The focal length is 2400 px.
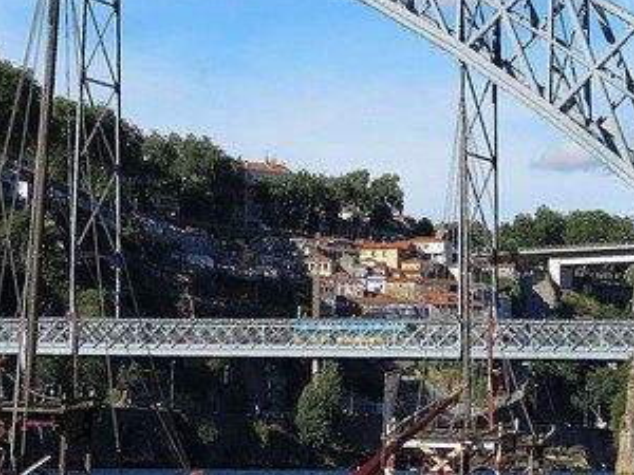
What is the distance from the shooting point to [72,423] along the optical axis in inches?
1446

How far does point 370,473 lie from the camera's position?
44037 mm

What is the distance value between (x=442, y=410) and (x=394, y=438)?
1345 millimetres

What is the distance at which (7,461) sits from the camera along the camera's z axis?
1431 inches

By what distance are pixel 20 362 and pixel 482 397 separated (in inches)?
1418

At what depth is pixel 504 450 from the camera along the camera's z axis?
158 feet

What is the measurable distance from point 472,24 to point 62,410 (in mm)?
30514

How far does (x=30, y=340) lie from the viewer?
3667cm

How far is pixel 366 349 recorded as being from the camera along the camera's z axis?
237ft

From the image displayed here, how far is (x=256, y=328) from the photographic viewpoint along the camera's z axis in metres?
79.6

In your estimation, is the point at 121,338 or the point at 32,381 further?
the point at 121,338

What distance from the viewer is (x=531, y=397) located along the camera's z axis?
66860 mm

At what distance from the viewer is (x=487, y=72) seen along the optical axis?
6212cm

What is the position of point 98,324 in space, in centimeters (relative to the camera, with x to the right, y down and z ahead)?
(-685, 272, 7512)

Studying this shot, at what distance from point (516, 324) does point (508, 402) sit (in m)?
20.2

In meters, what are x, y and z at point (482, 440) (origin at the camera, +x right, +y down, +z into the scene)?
(3.24, 3.97, 47.37)

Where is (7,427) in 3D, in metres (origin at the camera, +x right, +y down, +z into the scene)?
(-4.49, 2.76, 34.71)

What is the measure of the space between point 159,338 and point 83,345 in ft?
8.05

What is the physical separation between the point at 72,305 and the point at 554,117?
13191 millimetres
